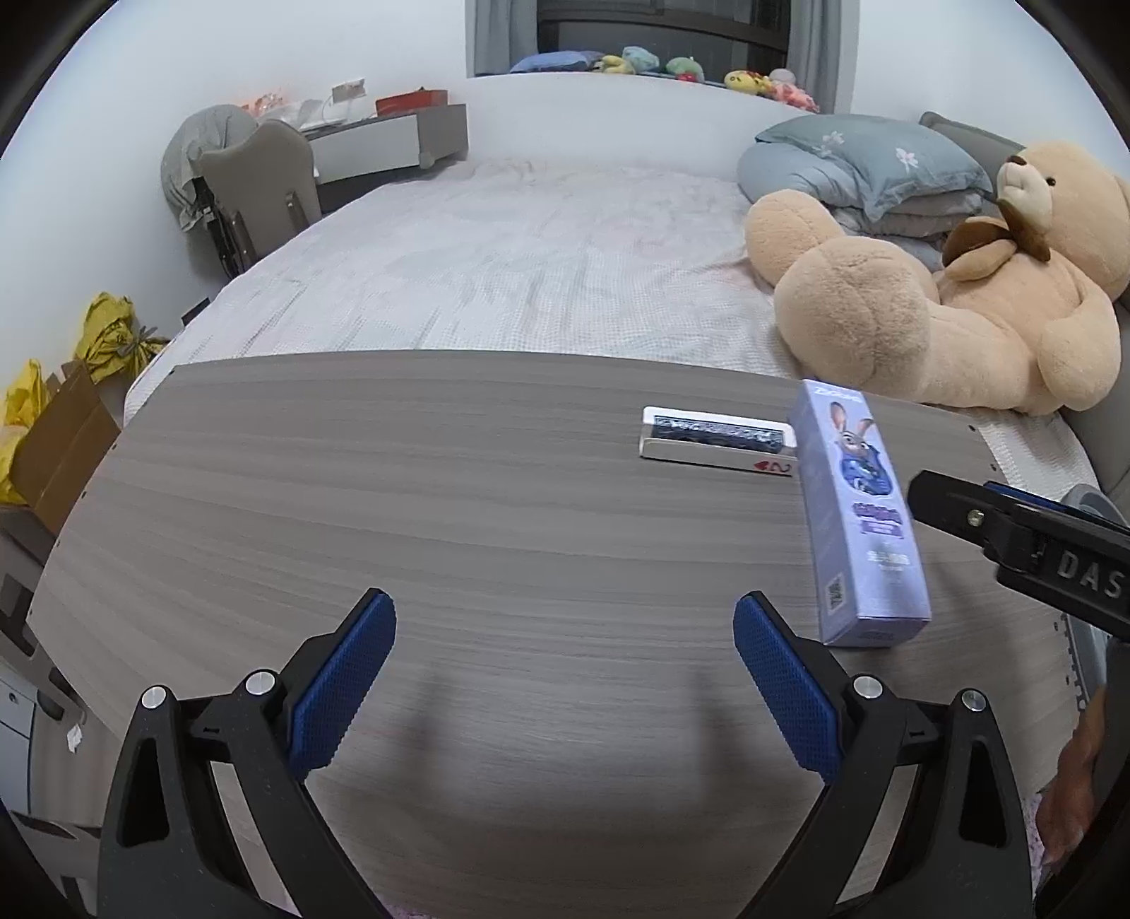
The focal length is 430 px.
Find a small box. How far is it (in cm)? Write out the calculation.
Pixel: (714, 442)
Opposite edges: (715, 467), (721, 414)
Apparent span = sqrt((721 - 715)^2 + (467 - 414)^2) = 53 px
Real span: about 2.8 cm
Distance = focal length * real span / apparent span = 430 * 2.8 / 53 = 22.7 cm
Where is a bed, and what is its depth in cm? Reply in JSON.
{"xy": [530, 248], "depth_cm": 66.1}
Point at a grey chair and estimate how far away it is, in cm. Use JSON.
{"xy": [255, 184], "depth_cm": 84.3}
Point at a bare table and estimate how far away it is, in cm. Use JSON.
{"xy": [424, 510], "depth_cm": 20.2}
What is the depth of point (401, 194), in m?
1.005
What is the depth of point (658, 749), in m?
0.132
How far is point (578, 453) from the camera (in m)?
0.227
